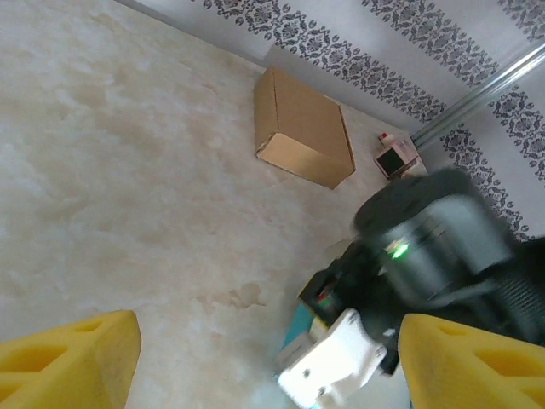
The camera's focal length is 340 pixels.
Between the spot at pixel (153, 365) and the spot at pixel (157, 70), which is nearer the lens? the spot at pixel (153, 365)
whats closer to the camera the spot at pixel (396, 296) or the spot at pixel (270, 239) the spot at pixel (396, 296)
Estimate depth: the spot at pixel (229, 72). 54.4 cm
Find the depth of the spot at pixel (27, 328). 23.5 cm
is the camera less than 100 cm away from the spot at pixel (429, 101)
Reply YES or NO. YES
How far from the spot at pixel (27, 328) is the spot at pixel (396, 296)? 26.4 cm
